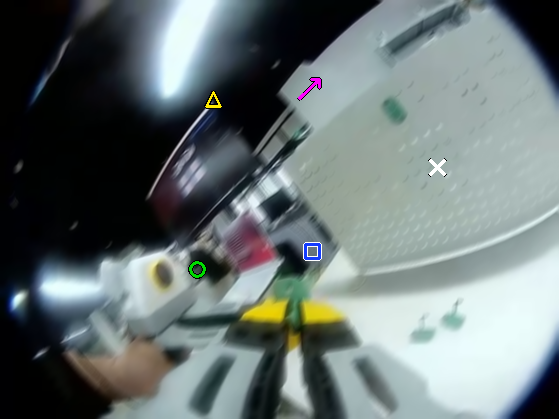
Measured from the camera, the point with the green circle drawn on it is 12 feet away.
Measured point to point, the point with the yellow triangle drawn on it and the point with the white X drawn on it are 9 feet apart.
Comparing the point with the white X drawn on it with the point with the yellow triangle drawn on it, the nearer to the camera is the point with the white X drawn on it.
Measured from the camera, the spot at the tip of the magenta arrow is 7 feet away.
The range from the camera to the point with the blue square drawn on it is 9 feet.
